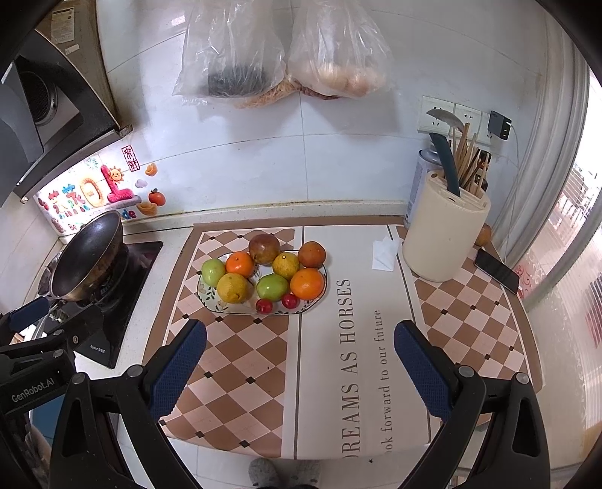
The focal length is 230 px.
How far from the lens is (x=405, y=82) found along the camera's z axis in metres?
0.353

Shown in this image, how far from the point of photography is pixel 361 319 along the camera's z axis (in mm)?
432

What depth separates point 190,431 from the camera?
11.64 inches

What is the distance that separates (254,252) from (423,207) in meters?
0.357

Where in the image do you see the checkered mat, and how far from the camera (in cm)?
(233, 361), 39.3 cm

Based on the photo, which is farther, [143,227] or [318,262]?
[143,227]

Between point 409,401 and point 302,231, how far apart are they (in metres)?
0.468

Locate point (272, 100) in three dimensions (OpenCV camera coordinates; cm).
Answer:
(-5.3, -29.9, 37.5)

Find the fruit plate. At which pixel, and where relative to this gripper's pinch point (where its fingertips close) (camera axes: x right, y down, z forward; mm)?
[211, 302], offset (-187, 64, 332)

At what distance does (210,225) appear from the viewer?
66.1 centimetres

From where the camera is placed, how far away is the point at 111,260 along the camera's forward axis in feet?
1.414

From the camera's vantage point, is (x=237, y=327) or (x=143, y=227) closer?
(x=237, y=327)

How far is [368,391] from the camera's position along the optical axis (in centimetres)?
33.8

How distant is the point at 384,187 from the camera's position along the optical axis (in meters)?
0.572

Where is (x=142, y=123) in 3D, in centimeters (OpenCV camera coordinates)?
(-39.3, -33.2, 41.3)

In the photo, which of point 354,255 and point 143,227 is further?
point 143,227

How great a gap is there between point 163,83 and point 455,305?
0.823 meters

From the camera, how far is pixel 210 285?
47.6cm

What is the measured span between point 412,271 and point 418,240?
0.083m
